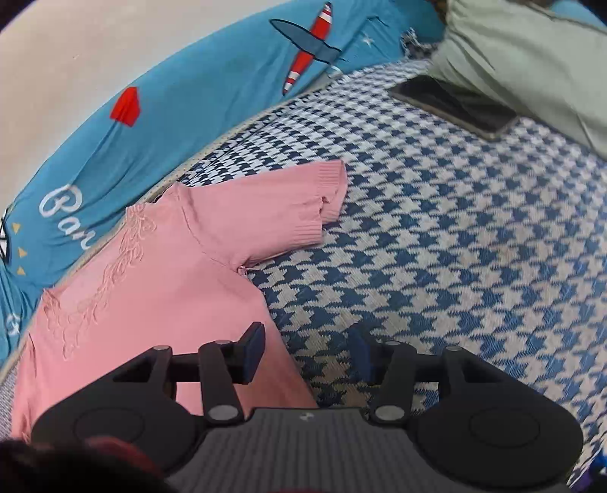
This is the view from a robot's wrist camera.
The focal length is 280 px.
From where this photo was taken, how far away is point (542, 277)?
Around 143 mm
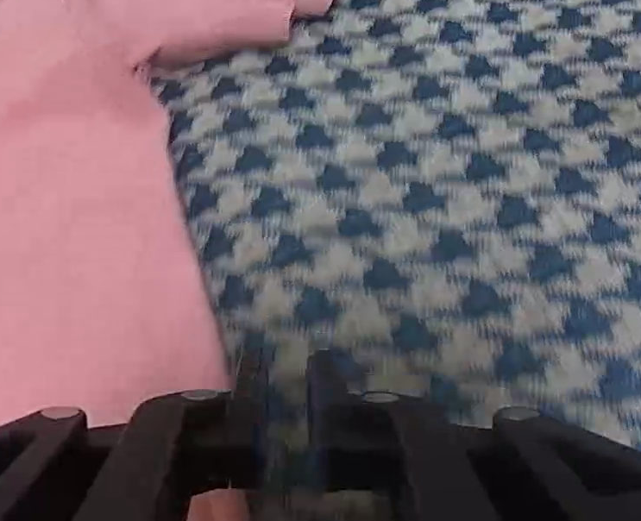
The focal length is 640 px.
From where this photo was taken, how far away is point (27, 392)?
Around 202 mm
